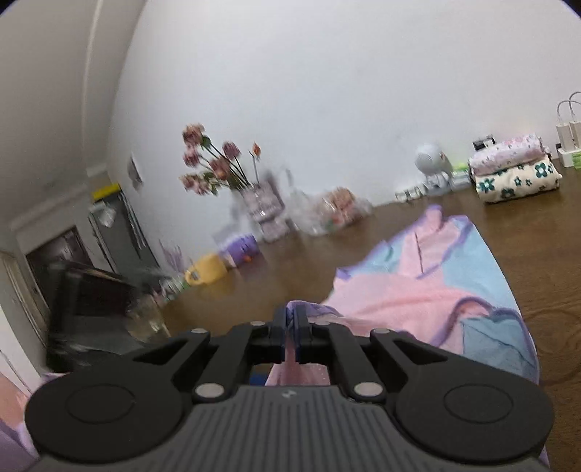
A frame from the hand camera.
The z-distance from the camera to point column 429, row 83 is 54.5 cm.
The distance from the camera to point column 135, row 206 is 267.8 cm.
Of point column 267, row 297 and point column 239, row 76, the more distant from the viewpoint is point column 239, row 76.
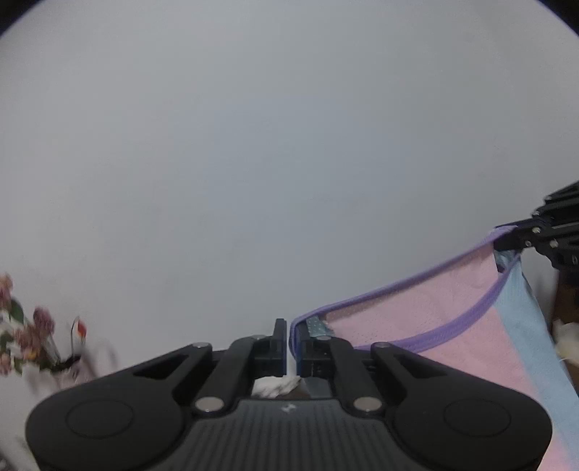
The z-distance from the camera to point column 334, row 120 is 61.5 cm.
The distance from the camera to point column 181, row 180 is 58.4 cm.
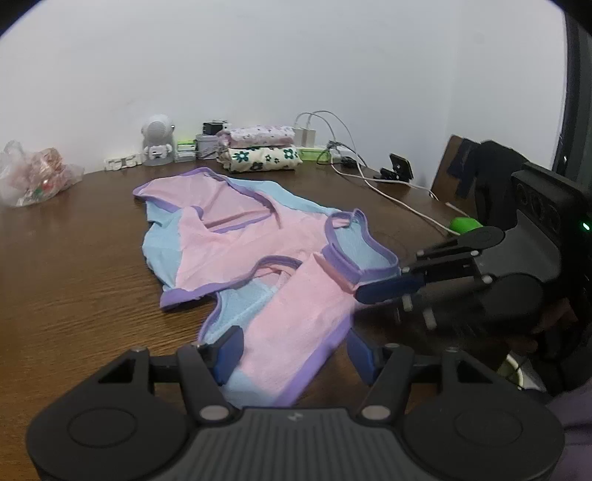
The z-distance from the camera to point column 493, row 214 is 70.1 cm.
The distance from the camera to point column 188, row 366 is 8.2 cm.
